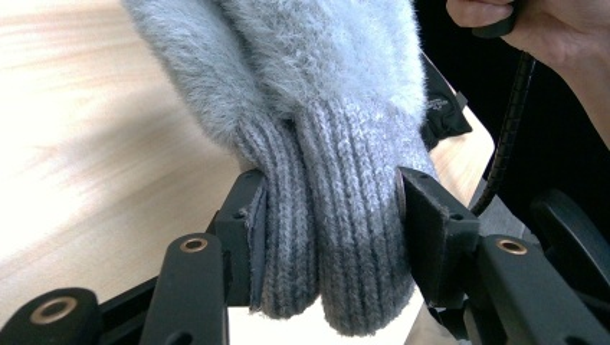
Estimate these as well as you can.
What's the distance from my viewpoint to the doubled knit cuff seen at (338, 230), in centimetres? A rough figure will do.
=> 9 cm
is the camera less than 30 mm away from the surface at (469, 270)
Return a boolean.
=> false
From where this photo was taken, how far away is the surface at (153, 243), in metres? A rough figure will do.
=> 0.17 m
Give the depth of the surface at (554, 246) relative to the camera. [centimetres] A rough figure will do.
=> 36 cm
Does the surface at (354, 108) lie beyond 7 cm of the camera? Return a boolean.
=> true
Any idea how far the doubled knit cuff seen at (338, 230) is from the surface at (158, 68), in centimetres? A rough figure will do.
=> 20 cm
